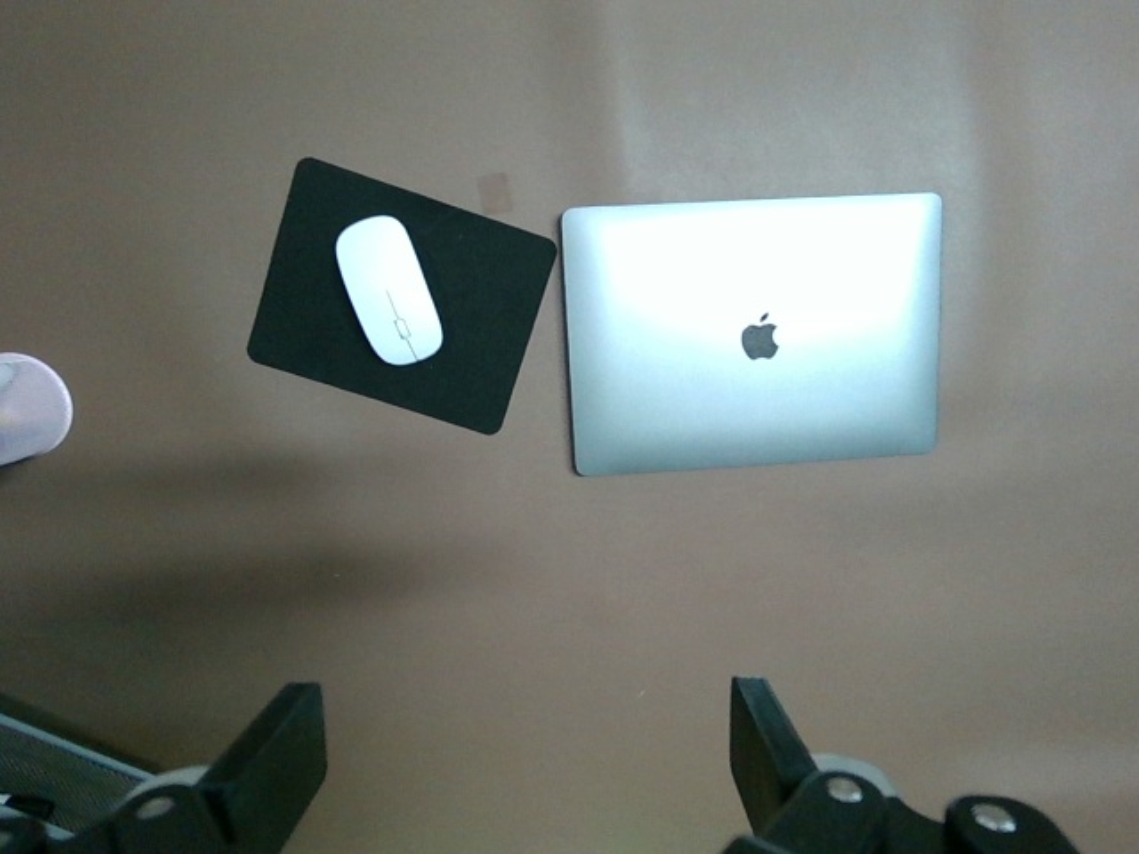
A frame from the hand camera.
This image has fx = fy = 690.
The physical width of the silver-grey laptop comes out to 209mm.
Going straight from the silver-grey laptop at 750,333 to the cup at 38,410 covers 548mm.
